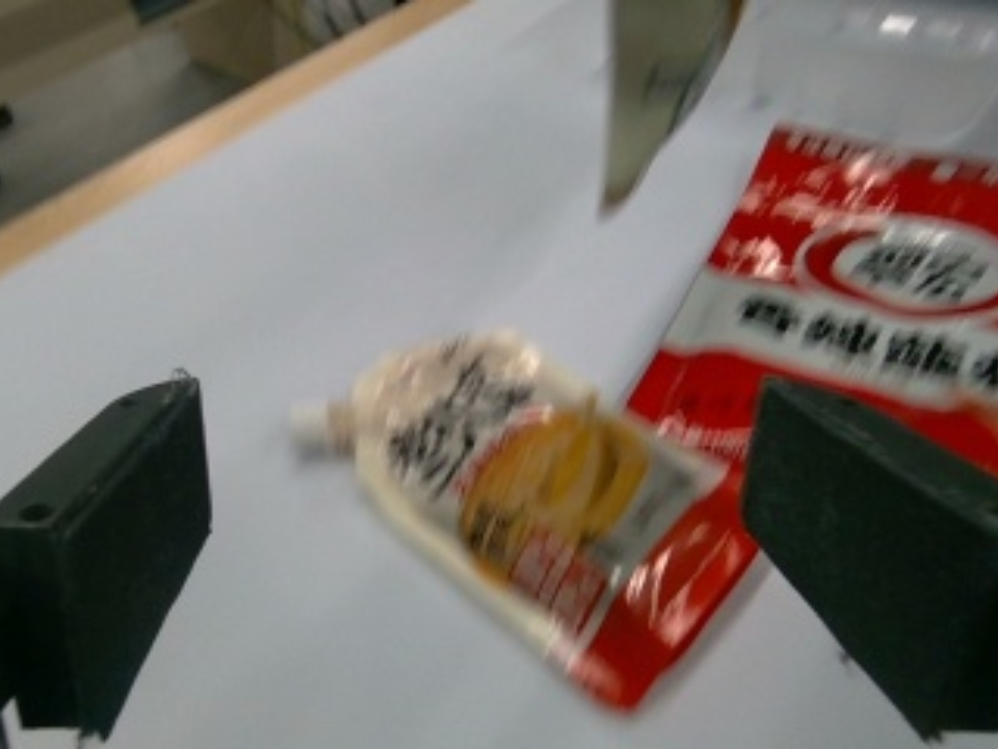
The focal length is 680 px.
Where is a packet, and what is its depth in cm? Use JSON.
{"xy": [528, 485], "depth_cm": 23.8}
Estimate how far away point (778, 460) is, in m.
0.090
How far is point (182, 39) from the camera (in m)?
1.987
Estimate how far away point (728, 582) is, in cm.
20.1
